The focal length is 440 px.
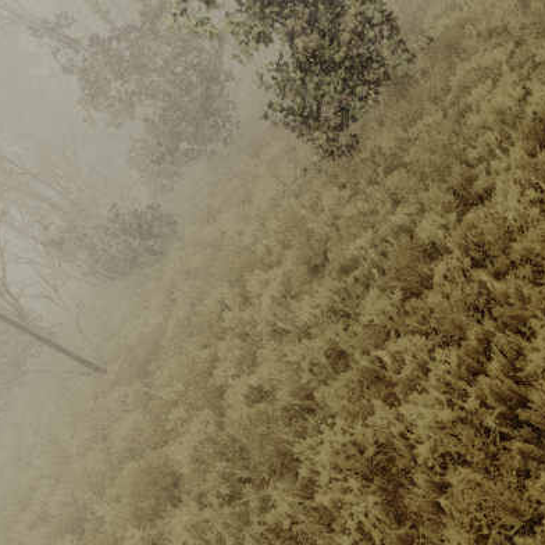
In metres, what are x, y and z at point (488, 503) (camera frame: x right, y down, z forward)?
(1.38, 1.48, 2.55)

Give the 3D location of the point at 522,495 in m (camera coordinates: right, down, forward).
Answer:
(1.55, 1.39, 2.46)

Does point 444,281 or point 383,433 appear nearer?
point 383,433

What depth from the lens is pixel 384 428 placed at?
12.6ft

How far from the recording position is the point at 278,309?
6.61 m

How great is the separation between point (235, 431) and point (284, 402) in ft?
2.29

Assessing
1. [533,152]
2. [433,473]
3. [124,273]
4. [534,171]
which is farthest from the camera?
[124,273]

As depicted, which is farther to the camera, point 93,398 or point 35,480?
point 93,398

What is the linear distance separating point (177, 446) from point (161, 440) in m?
1.83

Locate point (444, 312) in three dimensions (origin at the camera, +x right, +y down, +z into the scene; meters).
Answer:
(1.62, 0.38, 3.97)

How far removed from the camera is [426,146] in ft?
18.4

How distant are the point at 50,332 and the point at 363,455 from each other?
17.0m

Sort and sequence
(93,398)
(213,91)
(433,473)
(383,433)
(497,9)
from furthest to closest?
1. (213,91)
2. (93,398)
3. (497,9)
4. (383,433)
5. (433,473)

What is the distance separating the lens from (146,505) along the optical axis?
5.99 metres

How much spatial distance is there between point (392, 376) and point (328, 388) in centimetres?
90

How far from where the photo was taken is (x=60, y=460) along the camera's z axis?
984cm

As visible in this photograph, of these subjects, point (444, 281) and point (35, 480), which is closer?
point (444, 281)

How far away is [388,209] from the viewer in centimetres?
620

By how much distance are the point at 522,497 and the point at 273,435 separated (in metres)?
2.83

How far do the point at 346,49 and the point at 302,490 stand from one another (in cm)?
569

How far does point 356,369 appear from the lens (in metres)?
4.70

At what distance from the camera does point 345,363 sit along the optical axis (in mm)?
5262

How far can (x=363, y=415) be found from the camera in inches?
164
